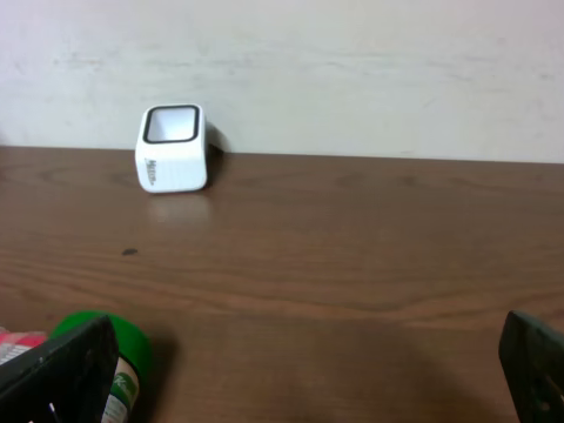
[INFO] fingertip-to-green-lidded jar displacement: left by 10.9 cm; down by 11.5 cm; forward by 11.3 cm
